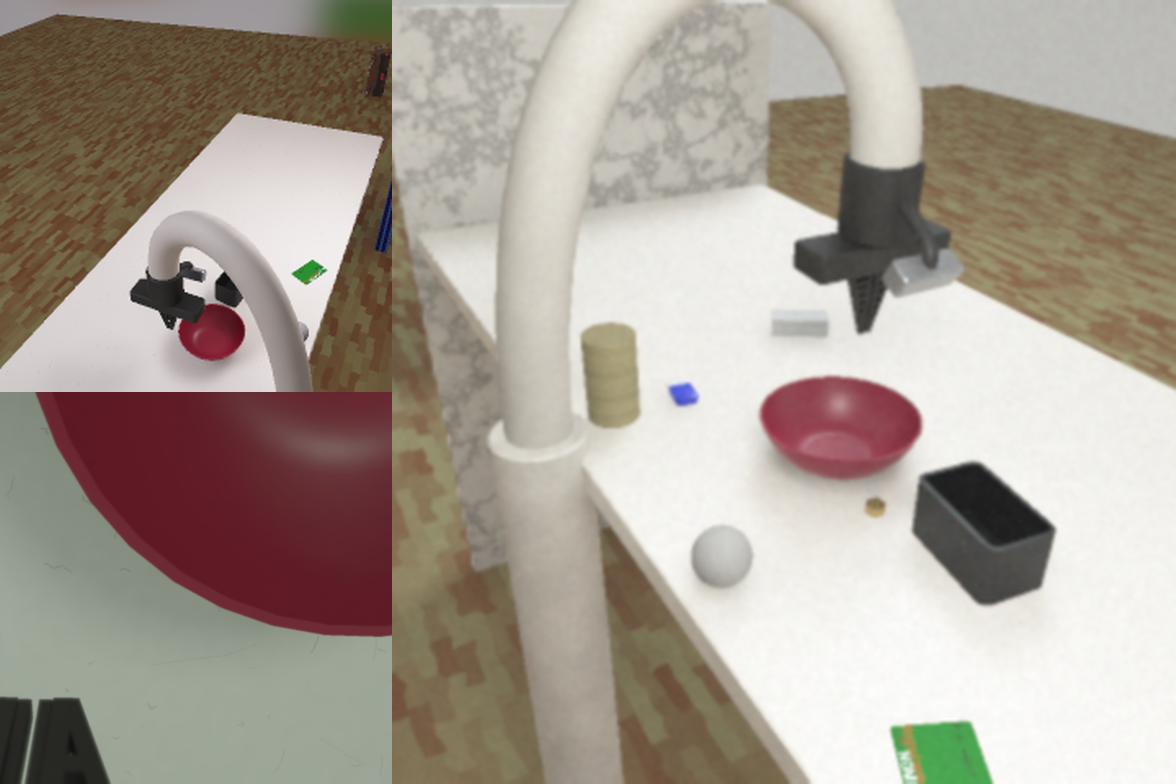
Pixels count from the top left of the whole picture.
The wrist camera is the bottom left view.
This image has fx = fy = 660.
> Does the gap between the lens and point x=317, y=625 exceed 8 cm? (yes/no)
Yes.
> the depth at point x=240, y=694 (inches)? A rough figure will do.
9 in.
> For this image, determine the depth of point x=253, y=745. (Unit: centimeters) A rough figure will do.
24 cm.
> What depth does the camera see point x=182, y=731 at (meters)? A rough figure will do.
0.23 m.
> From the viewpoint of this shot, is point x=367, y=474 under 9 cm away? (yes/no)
No.
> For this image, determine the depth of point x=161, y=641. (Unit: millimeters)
211 mm.
